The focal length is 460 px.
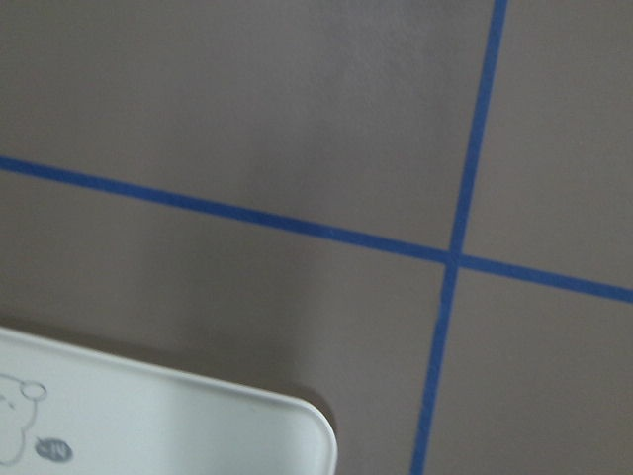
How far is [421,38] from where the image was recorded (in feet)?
1.152

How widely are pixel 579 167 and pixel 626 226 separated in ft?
0.186

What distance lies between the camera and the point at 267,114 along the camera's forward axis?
1.148 ft

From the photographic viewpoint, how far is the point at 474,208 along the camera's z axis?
0.346 m

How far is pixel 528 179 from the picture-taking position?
1.137 feet

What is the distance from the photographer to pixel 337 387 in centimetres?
34.1

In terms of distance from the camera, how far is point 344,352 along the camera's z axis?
1.123ft

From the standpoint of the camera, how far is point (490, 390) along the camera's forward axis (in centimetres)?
34.1

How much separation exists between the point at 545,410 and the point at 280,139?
0.285 metres

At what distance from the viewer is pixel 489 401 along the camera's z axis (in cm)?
34.0

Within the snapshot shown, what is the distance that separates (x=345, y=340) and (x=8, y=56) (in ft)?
1.118

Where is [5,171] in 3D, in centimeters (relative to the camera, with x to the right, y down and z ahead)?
(-23.9, -4.9, 34.9)

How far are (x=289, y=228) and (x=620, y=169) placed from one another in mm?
256

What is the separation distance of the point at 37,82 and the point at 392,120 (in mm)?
276

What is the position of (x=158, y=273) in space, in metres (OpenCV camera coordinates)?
(-0.120, 0.029, 0.346)

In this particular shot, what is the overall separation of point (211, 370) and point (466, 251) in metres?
0.212

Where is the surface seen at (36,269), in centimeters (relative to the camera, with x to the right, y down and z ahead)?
(-21.3, 2.6, 34.6)

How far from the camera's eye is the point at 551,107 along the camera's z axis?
13.72 inches
